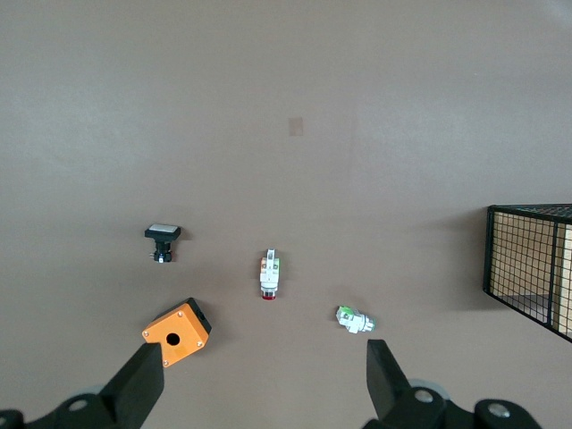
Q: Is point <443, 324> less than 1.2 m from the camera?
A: Yes.
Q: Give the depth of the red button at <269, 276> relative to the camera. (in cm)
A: 56.5
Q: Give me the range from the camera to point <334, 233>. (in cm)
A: 59.7
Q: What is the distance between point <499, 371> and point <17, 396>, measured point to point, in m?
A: 0.882
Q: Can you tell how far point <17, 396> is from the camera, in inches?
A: 24.6
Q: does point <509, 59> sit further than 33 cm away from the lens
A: Yes.
